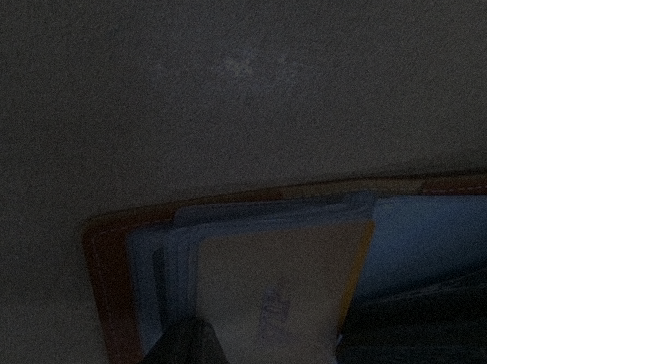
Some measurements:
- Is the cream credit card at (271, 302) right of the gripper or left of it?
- Looks like right.
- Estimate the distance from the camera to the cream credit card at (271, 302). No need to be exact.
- 15 centimetres, roughly.
